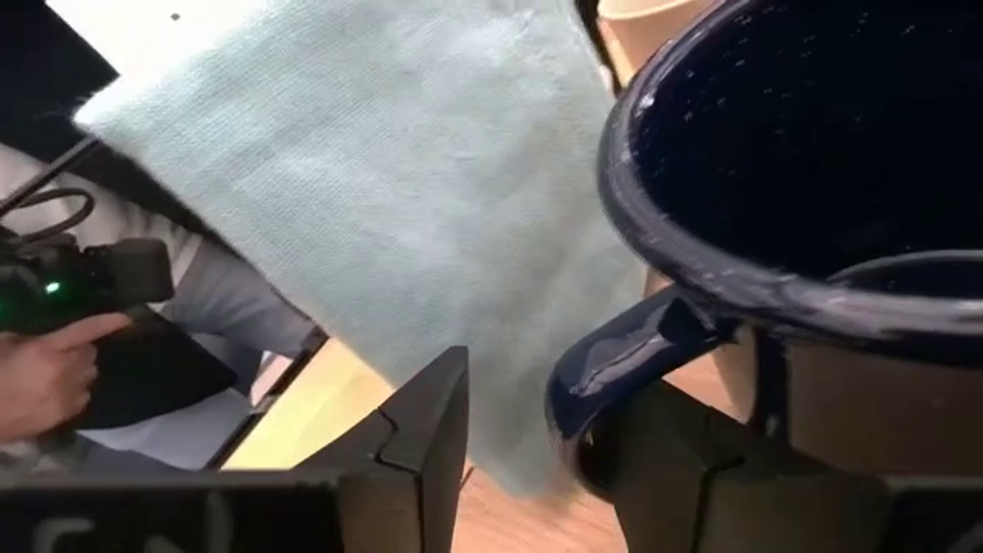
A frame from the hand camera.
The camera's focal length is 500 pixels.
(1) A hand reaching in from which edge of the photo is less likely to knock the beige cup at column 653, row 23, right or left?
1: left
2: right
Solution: 1
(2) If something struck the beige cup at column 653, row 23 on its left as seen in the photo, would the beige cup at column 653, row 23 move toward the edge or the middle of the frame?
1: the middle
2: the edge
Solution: 2
